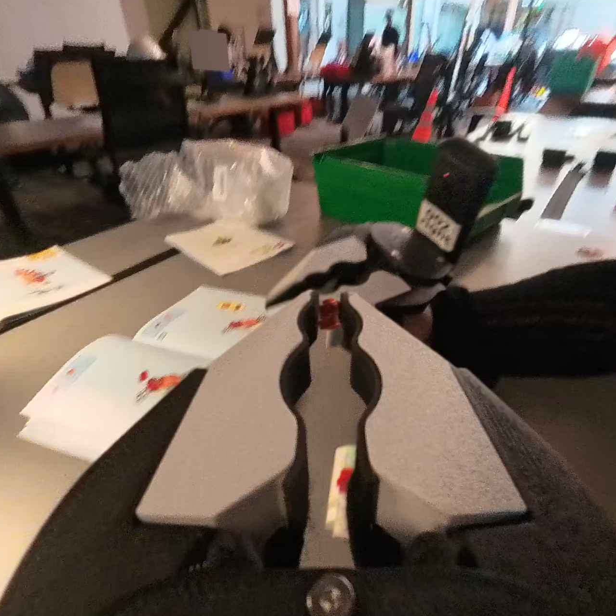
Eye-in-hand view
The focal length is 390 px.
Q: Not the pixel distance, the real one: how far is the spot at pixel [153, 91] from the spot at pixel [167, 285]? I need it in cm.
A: 187.7 centimetres.
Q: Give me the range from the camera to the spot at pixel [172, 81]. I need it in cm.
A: 204.6 centimetres.
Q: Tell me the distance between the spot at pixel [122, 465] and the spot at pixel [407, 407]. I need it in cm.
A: 5.7 centimetres.
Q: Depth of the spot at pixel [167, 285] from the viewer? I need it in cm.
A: 51.5 centimetres.
